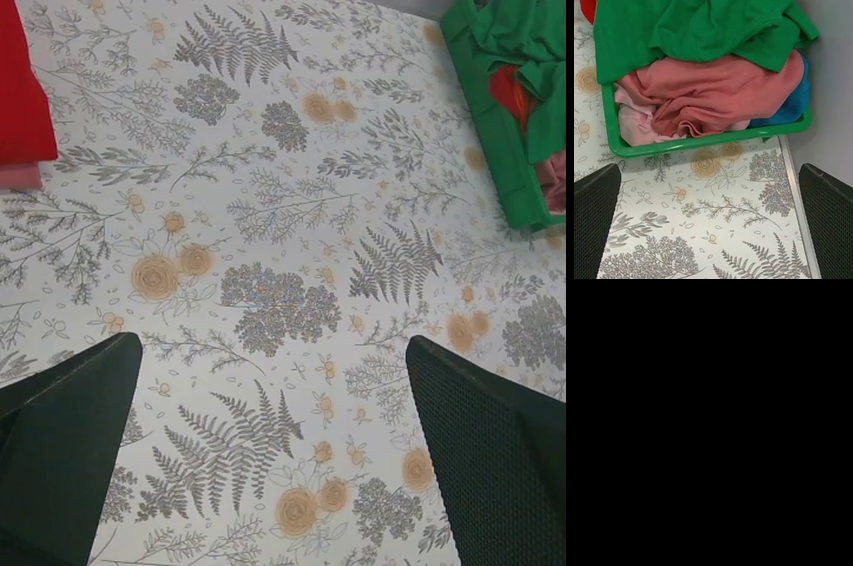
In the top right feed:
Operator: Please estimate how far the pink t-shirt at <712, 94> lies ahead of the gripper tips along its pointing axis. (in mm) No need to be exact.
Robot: 157 mm.
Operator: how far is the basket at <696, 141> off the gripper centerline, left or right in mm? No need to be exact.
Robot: Left: 16 mm.
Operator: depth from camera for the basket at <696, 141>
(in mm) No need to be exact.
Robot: 348 mm.
